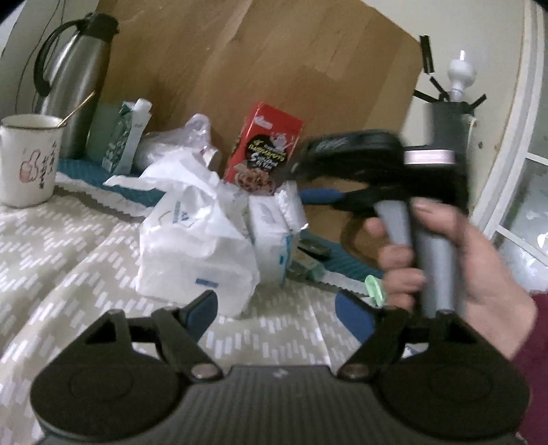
depth of the white packs at column 202, row 240
[centimetres] Spell it out. Answer: Sixteen centimetres.
How much distance lies between the wooden board at column 274, row 58 and the patterned cloth at column 69, row 260, point to point? [centimetres] Spell it out. Answer: Forty-six centimetres.
does the wooden board at column 274, row 58 sit closer to the lens than the patterned cloth at column 69, row 260 does
Return a boolean. Answer: False
In terms of distance from the camera, does point column 246, row 395 exceed point column 75, row 266? Return a boolean. Answer: False
Which is closer: point column 262, row 341, point column 405, row 100? Answer: Point column 262, row 341.
Please determine how far apart the white packs at column 202, row 240 and point column 246, row 395 are. [centimetres] Spell it out. Answer: Thirteen centimetres.
